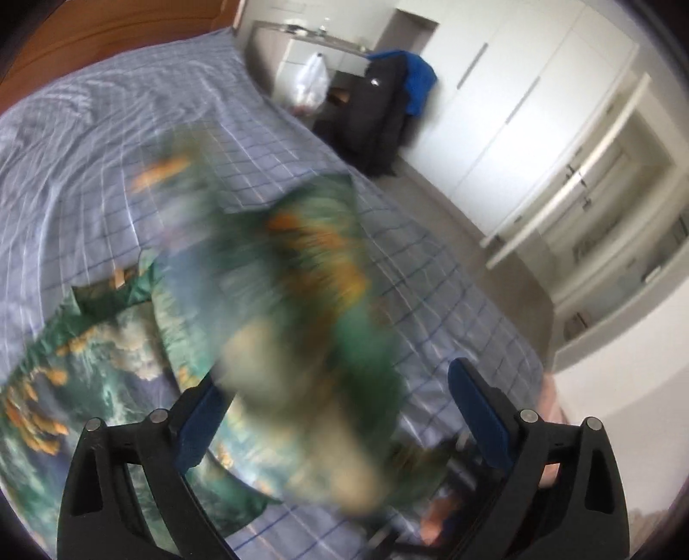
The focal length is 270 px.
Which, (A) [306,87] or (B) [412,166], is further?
(B) [412,166]

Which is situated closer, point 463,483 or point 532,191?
point 463,483

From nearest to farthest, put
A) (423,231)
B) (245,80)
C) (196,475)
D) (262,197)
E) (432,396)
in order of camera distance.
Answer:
1. (196,475)
2. (432,396)
3. (262,197)
4. (423,231)
5. (245,80)

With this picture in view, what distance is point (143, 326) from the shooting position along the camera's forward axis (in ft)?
0.783

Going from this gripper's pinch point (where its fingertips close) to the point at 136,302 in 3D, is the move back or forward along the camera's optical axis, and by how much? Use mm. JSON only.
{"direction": "forward", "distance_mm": 123}

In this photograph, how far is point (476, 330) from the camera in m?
0.462

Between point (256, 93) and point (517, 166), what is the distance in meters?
1.644

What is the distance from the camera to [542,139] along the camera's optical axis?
3.791 feet

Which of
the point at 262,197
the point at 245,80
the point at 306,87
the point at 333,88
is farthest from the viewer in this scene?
the point at 333,88

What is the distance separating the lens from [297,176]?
523mm

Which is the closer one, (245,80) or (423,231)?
(423,231)

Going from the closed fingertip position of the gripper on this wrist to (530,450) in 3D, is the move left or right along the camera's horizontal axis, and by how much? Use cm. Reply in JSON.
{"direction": "right", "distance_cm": 5.0}

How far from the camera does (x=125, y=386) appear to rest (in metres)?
0.202

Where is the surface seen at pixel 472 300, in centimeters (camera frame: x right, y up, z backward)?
(27.4, -3.2, -50.9)

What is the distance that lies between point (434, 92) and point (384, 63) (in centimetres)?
68.6

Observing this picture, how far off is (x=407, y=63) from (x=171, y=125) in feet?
4.183

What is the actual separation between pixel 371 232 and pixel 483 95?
5.564 feet

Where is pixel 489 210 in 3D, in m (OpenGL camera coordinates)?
(1.096, 0.555, -1.690)

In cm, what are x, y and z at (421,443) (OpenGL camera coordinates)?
(10.2, -20.2, -28.4)

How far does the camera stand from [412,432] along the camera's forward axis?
29.3 cm

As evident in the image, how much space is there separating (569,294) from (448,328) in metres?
2.264

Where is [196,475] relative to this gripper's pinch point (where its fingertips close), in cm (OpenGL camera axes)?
(-14.2, -15.1, -4.8)

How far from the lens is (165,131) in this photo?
489 millimetres

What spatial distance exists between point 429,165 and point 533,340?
1514 mm

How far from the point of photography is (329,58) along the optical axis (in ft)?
3.653

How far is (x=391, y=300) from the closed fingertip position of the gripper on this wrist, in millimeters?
311

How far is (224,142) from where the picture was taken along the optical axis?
53.2 cm
